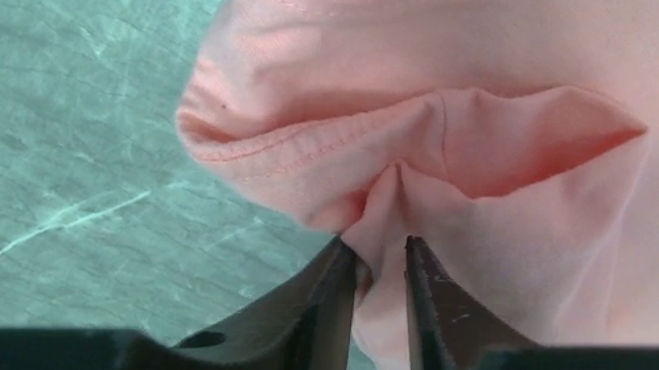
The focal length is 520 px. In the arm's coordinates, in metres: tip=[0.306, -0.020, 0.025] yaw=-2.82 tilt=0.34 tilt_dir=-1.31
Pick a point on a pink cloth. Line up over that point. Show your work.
Pink cloth: at (450, 58)
Where the gripper would land: (380, 245)
Error right in the image ≈ 0.019 m
Error up in the image ≈ 0.051 m
Image right, in the arm's axes = (cos(yaw), sin(yaw)) = (cos(-2.82), sin(-2.82)) = (-0.949, -0.316)
Image up, in the arm's axes = (-sin(yaw), cos(yaw)) = (0.316, -0.949)
Move = error right × image right + error up × image up = 0.019 × (-0.949, -0.316) + 0.051 × (0.316, -0.949) = (-0.002, -0.054) m
Target = tip + move = (0.306, -0.020) + (-0.002, -0.054) = (0.304, -0.074) m
Length of the move = √((-0.002)² + (-0.054)²) = 0.054 m
Lined up already (within 0.02 m)? 0.054 ≥ 0.02, so no
